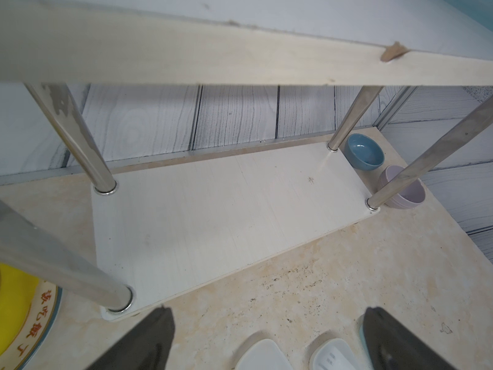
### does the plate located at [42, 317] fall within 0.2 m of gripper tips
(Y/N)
N

